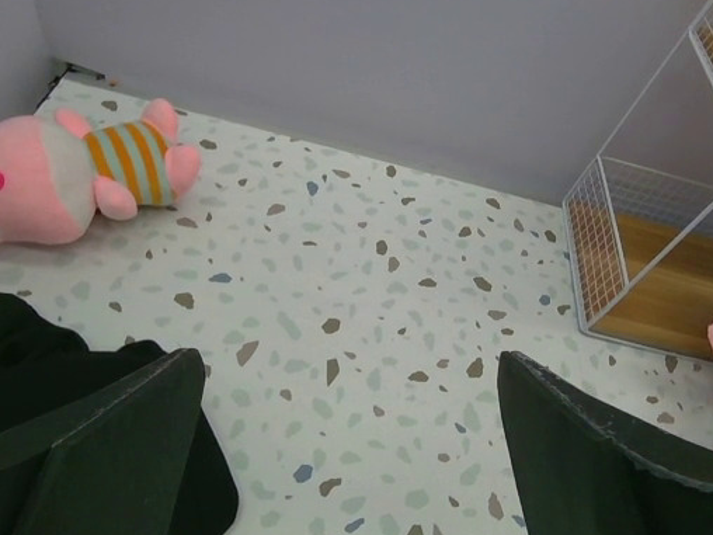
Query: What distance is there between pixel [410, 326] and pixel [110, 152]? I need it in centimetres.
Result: Roughly 30.7 cm.
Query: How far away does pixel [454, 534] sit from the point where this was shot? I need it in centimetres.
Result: I'd estimate 41.1 cm.
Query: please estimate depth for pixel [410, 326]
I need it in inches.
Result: Maybe 20.4 in.
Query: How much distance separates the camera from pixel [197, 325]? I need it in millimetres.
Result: 471 mm or so.
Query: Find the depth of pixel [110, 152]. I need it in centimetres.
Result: It's roughly 47.7 cm from the lens.
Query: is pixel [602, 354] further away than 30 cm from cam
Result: Yes.
